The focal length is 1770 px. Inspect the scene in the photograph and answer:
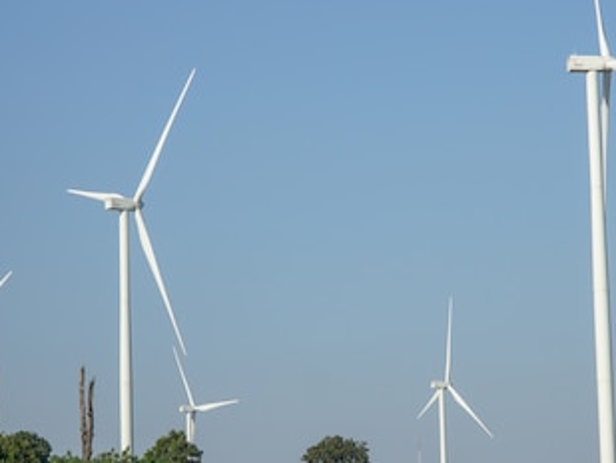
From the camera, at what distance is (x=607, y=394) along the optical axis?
48.8 metres

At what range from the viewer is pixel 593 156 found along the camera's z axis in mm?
51316

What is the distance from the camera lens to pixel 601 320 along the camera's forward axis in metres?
49.5

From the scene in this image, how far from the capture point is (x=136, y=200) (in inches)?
2769
